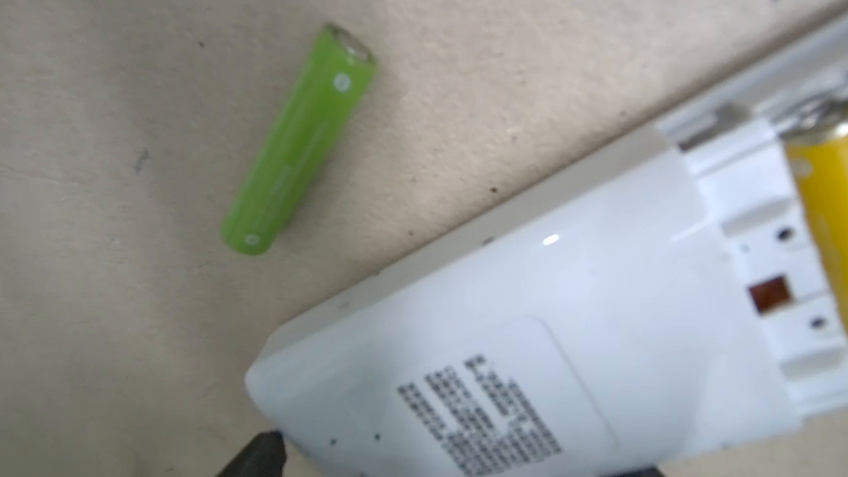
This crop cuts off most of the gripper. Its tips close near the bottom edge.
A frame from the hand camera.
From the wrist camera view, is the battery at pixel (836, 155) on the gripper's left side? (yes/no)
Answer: no
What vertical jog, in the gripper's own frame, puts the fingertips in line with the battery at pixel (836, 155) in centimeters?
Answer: up: 7.2
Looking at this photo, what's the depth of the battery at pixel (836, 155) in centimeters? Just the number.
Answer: 5.1
